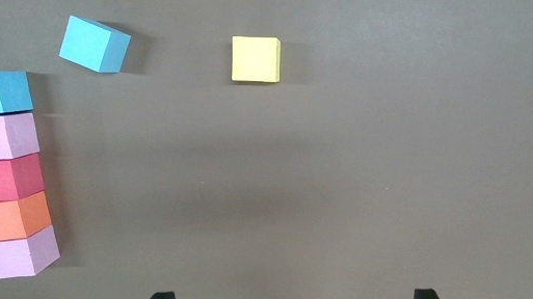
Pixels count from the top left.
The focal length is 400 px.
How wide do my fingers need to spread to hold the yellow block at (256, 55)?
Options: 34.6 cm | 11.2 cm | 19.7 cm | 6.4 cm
6.4 cm
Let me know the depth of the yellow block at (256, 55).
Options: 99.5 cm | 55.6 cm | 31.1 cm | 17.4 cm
55.6 cm
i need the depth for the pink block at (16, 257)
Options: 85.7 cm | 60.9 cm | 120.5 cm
60.9 cm
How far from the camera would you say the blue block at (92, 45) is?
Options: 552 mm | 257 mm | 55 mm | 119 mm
552 mm
